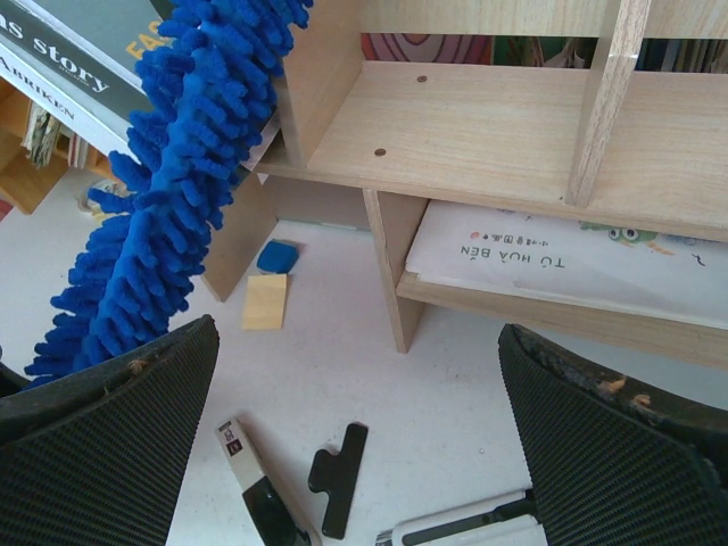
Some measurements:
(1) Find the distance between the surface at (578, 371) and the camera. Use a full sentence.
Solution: The surface at (578, 371) sits 100 mm from the camera.
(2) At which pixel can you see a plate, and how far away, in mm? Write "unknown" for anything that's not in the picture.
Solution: unknown
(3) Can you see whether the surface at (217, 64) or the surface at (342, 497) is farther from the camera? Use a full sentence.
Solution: Looking at the surface at (217, 64) and the surface at (342, 497), the one further back is the surface at (342, 497).
